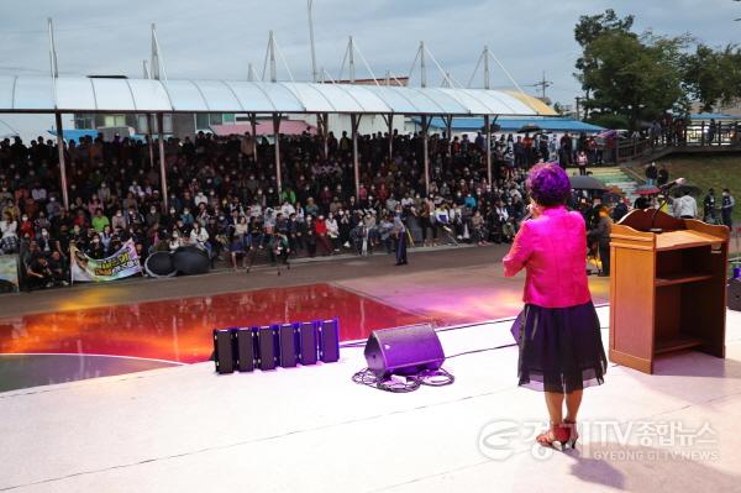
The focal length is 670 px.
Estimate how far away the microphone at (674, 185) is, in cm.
687.1
